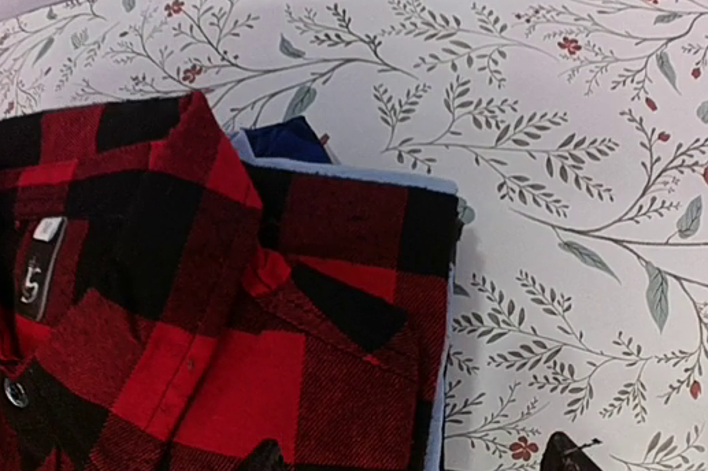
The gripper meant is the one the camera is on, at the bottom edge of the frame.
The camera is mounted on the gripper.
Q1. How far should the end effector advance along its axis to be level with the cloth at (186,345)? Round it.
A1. Roughly 3 cm.

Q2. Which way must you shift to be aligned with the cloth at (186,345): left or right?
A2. Easy: left.

